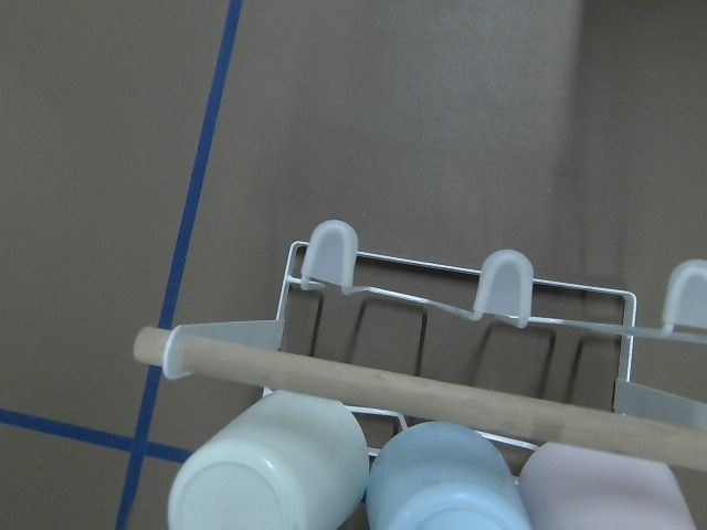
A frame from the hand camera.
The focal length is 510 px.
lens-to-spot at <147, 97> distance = 38.4 centimeters
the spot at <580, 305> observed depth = 33.8 centimeters
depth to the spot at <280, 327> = 34.4 centimeters
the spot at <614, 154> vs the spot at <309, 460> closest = the spot at <309, 460>
